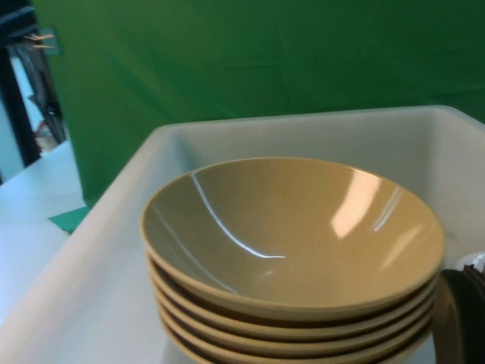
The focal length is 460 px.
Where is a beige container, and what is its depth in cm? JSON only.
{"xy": [296, 239], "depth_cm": 40.8}
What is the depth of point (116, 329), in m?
0.324
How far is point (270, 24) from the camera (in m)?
0.617
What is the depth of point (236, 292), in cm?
35.7
